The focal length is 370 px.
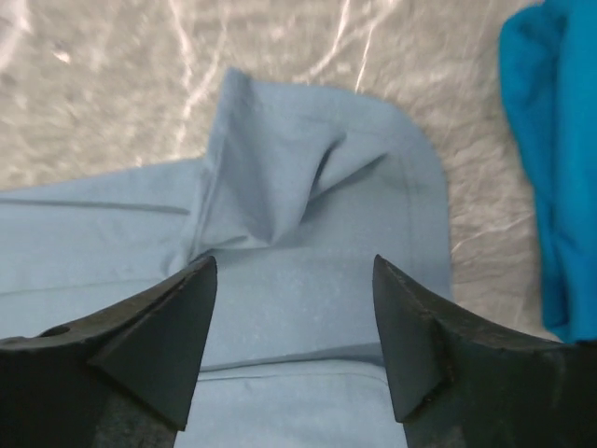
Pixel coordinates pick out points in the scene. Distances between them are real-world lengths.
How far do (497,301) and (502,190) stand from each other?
69 millimetres

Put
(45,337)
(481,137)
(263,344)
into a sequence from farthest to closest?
(263,344)
(481,137)
(45,337)

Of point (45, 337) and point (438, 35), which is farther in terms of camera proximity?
point (438, 35)

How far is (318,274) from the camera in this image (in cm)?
24.2

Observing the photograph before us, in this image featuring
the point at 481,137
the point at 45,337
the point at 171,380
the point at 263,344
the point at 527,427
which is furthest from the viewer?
the point at 263,344

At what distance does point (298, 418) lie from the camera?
0.807 feet

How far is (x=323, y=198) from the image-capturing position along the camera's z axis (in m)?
0.241

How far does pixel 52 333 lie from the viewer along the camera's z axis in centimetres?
7.5

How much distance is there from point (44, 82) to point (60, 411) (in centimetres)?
28.8

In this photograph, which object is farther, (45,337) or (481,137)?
(481,137)

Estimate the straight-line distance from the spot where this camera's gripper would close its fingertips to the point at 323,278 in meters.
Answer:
0.096

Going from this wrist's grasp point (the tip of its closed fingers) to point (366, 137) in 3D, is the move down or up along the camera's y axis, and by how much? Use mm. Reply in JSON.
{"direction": "up", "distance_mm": 73}

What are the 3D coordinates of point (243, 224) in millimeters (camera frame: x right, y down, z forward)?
(-41, 2, 244)

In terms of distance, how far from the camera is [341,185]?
23.9 cm

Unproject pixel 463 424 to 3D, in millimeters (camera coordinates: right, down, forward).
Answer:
(29, 37, 67)

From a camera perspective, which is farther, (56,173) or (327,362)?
(56,173)

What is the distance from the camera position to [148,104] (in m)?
0.255

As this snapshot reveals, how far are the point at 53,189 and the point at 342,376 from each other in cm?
24.2

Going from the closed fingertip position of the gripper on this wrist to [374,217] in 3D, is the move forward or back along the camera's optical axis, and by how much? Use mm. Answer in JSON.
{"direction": "forward", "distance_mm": 87}

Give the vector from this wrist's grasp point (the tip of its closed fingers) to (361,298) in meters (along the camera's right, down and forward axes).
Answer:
(0.041, 0.031, 0.090)

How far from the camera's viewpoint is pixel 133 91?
0.256 metres

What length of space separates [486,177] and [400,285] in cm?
15.2

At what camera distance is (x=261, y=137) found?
0.805ft

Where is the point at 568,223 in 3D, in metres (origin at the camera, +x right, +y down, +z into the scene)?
(0.150, 0.001, 0.207)

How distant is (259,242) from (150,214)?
7.9cm

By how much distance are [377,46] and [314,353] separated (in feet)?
0.670

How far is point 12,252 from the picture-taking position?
267mm
